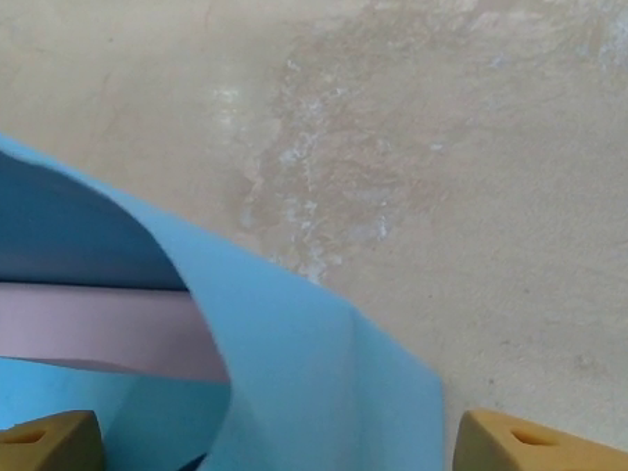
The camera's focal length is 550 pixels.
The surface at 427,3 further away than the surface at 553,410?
yep
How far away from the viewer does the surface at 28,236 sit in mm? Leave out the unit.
95
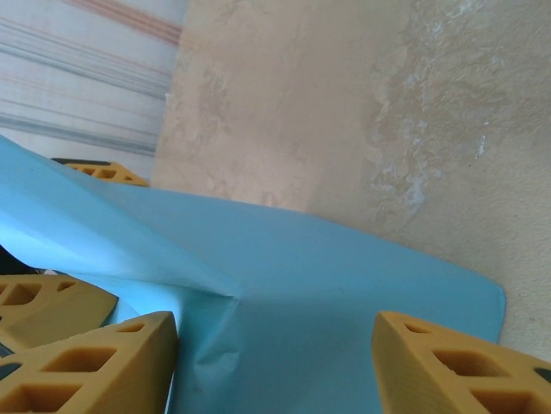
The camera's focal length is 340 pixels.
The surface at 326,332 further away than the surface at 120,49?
nope
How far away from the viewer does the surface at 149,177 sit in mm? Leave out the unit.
708
